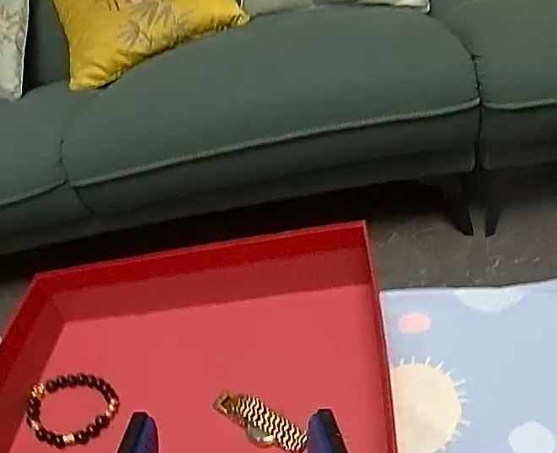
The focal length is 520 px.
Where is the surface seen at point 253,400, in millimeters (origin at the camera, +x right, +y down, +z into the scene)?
(-12, 93, 267)

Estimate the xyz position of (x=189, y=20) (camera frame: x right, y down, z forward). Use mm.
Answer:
(-183, -451, 1062)

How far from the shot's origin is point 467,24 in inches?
32.39

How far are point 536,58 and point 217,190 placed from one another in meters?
0.566

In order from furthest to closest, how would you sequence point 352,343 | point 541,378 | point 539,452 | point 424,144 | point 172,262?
1. point 424,144
2. point 172,262
3. point 352,343
4. point 541,378
5. point 539,452

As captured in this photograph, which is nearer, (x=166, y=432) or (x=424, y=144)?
(x=166, y=432)

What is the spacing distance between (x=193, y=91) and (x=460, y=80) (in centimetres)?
43.0

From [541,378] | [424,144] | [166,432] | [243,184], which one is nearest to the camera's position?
[541,378]

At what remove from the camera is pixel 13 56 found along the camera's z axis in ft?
3.741

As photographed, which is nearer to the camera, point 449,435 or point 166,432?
point 449,435

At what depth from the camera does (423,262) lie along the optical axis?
932 mm

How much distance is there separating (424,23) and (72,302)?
77.0 cm

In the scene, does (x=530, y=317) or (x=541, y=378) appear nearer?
(x=541, y=378)

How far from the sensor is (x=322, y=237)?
1.058ft

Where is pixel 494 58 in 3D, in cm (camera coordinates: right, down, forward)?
(33.8, -26.7, 73.8)

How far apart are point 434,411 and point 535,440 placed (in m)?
0.056

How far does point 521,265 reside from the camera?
867 millimetres

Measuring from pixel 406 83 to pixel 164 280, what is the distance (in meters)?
0.552

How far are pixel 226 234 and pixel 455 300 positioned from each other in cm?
87.1

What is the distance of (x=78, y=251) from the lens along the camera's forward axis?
1.253 m

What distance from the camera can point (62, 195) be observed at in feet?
2.883

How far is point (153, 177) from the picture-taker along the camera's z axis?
83.6cm

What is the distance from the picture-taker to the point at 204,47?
98.4 cm
